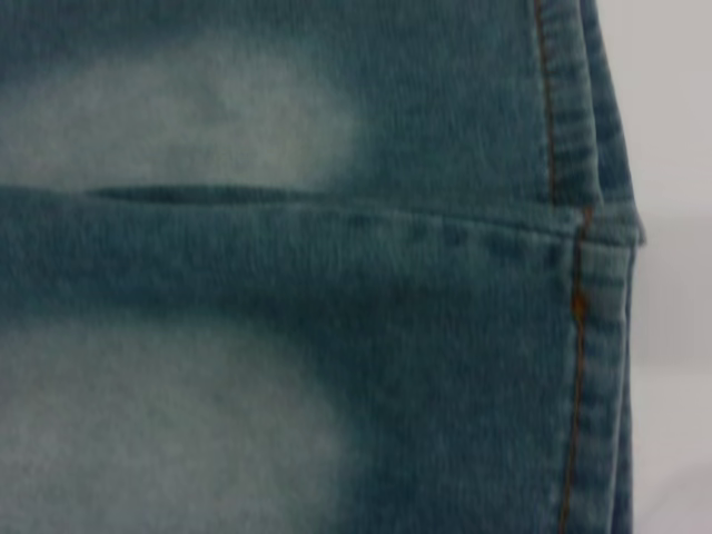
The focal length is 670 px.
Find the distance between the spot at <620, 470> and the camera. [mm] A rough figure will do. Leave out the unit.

211

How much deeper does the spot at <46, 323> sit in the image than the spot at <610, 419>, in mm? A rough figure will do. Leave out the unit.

33

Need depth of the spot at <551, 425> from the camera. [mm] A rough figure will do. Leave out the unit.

219

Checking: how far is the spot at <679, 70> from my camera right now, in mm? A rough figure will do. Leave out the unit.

251

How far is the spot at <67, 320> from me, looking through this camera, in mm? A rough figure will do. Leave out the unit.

248

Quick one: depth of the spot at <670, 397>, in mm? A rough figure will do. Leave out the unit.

216

